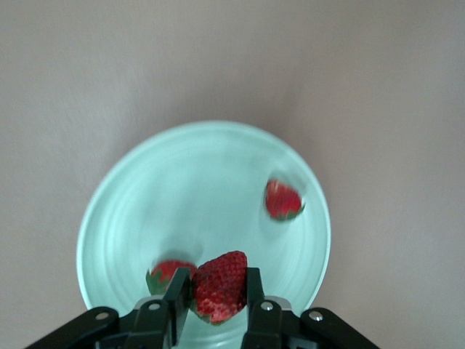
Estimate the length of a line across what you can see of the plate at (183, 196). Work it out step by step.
Physical span ≈ 18.9 cm
Edges: (82, 219), (328, 218)
Span in the image = √((328 - 82)² + (219 - 218)²) = 246 px
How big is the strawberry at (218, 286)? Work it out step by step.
Physical span ≈ 3.3 cm
Edges: (218, 324), (219, 257)
Span in the image = √((219 - 218)² + (324 - 257)²) = 67 px
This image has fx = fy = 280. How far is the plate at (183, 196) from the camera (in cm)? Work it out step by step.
Distance = focal length × physical span / span in the image = 280 × 18.9 / 246 = 21.5 cm
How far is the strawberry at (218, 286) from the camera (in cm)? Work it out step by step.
Distance = focal length × physical span / span in the image = 280 × 3.3 / 67 = 13.8 cm
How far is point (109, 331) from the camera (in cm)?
10.5
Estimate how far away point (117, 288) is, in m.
0.214
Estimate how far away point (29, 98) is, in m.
0.196
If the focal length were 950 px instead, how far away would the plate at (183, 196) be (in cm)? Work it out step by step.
Distance = focal length × physical span / span in the image = 950 × 18.9 / 246 = 73.0 cm
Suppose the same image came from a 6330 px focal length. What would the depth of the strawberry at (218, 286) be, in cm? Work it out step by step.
Distance = focal length × physical span / span in the image = 6330 × 3.3 / 67 = 311.8 cm
